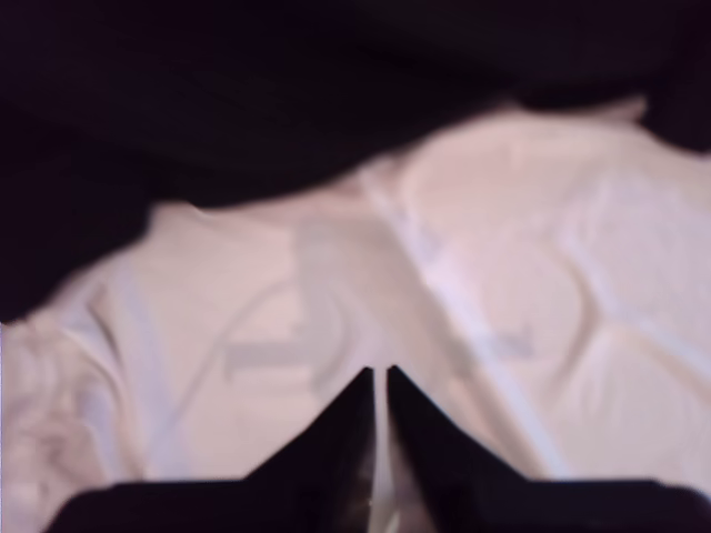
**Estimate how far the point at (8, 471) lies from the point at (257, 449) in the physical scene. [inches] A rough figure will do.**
about 6 inches

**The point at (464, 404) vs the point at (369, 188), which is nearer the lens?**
the point at (464, 404)

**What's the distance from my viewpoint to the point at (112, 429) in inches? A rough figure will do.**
about 13 inches

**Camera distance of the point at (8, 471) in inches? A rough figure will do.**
about 12 inches

